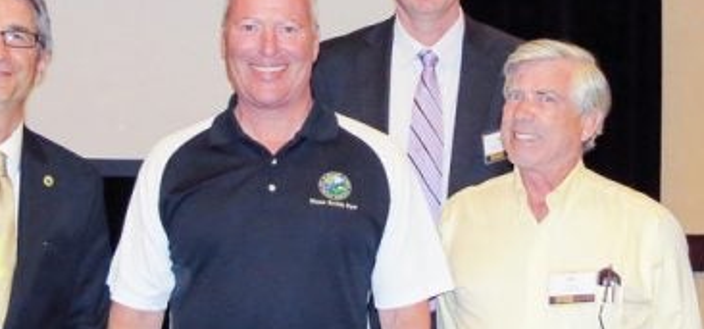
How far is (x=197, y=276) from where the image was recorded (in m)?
2.49

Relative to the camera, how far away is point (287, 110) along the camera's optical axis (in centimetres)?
256

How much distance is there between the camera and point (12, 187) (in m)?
2.60

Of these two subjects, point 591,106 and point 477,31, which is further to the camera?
point 477,31

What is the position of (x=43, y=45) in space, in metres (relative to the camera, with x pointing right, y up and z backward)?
(-0.64, 0.25, -2.64)

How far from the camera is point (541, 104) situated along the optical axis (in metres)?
2.62

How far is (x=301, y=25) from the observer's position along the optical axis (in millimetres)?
2508

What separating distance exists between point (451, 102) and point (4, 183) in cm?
115

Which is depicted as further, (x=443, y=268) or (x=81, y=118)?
(x=81, y=118)

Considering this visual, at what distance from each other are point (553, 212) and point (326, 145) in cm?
48

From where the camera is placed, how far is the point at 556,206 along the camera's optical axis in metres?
2.62

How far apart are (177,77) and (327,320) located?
3.49 metres

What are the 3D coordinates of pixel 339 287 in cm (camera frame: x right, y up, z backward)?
(-2, -24, -247)

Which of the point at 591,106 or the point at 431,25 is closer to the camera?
the point at 591,106

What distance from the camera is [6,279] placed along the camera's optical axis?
2534 millimetres

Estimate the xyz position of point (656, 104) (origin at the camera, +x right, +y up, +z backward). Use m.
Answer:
(1.43, 0.28, -6.14)

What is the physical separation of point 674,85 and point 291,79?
14.5ft

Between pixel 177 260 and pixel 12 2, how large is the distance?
624 mm

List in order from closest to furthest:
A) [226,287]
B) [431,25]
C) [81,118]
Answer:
[226,287] → [431,25] → [81,118]

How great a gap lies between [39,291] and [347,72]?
1022 mm

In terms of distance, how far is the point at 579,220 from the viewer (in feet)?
8.53

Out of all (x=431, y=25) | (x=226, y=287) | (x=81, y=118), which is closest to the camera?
(x=226, y=287)

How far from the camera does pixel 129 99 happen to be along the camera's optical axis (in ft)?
18.9
